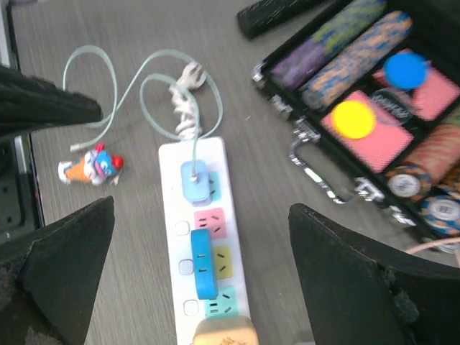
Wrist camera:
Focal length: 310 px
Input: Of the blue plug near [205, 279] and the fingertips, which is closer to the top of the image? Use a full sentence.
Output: The fingertips are closer to the top edge than the blue plug near [205, 279].
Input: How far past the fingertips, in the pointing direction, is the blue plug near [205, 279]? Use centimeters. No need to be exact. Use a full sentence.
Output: Only counting the approach direction, the blue plug near [205, 279] is forward of the fingertip plane by 2 centimeters.
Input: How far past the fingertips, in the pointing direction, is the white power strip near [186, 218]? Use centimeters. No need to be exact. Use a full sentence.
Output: Only counting the approach direction, the white power strip near [186, 218] is forward of the fingertip plane by 10 centimeters.
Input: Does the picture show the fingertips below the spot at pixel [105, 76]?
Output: Yes.
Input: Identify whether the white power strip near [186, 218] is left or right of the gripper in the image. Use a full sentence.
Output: Compared with the jaws, the white power strip near [186, 218] is off to the left.
